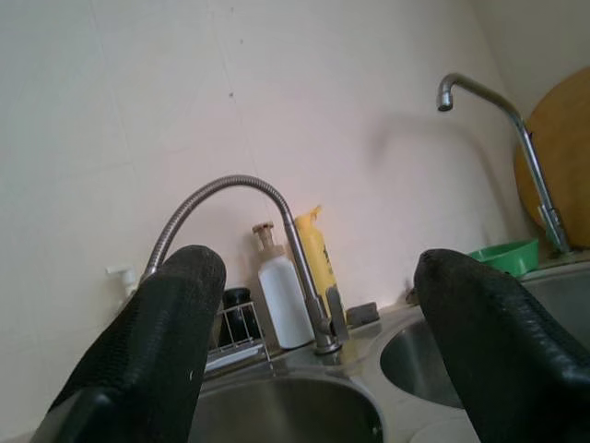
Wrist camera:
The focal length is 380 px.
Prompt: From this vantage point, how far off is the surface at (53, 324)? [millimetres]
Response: 538

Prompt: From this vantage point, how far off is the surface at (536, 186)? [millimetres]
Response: 640

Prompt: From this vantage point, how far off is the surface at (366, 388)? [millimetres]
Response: 360

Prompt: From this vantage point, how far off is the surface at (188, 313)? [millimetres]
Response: 73

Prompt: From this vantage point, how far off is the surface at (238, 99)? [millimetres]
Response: 662

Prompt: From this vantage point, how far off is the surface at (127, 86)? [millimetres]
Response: 623

